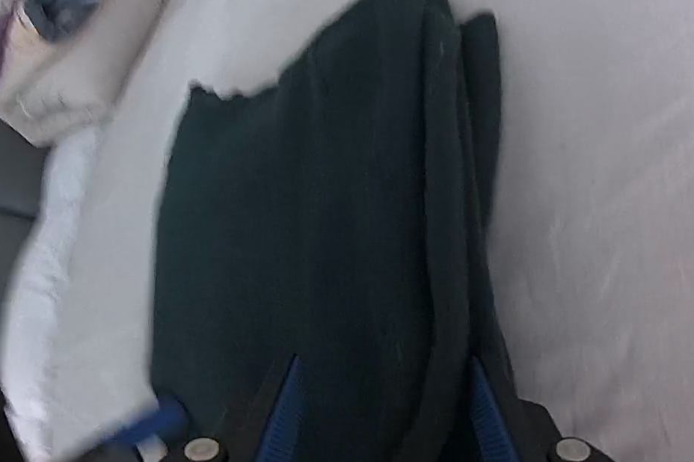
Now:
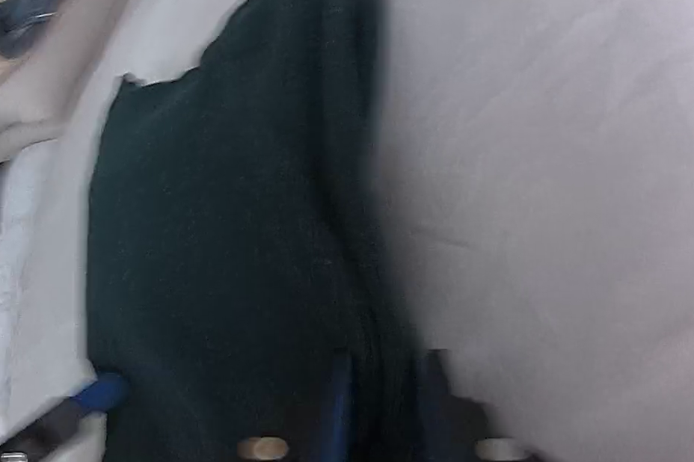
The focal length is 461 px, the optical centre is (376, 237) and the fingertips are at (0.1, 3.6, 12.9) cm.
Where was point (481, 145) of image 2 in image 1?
[619, 234]
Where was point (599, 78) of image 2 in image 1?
out of view
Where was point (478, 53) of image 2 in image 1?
[609, 123]
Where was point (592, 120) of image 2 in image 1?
out of view
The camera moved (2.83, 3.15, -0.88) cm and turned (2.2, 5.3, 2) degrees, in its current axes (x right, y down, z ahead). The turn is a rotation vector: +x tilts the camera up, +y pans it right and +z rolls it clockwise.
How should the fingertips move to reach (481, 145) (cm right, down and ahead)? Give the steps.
Same point in image 1: (619, 234)
Lens distortion: noticeable, but triangulation still works here
Without the rotation = (619, 234) rotated by (-2.2, -5.3, -2) degrees = (567, 244)
Disparity in y = 244 - 145 = 99 px
Pixels from centre = 244 - 237 = 7 px
Depth = (focal length * move down - pixels from centre * move ahead) / disparity = (461 * 3.15 - 7 * (-0.88)) / 99 = (1452.15 - (-6.16)) / 99 = 1458.31 / 99 = 14.7 cm
Right of the camera ~ 3.5 cm
Down from the camera ~ -3.0 cm
From the fingertips = (right, down, depth) - fingertips = (3.5, -3.0, 14.7) - (0.1, 3.6, 12.9) = (3.4, -6.6, 1.8) cm
Is that point where the fingertips would close? no
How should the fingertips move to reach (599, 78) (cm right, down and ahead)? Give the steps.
Same point in image 1: out of view, so can't triangulate
Depth ~ 11.7 cm
Right of the camera ~ 6.5 cm
Down from the camera ~ -4.6 cm
From the fingertips = (right, down, depth) - fingertips = (6.5, -4.6, 11.7) - (0.1, 3.6, 12.9) = (6.4, -8.2, -1.2) cm
Is that point where the fingertips would close? no
